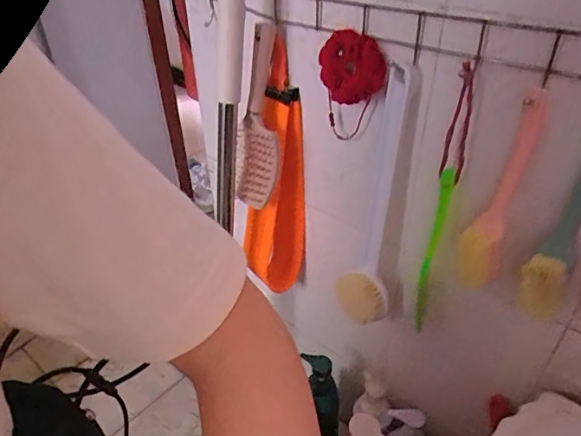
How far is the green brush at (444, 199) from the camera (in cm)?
55.9
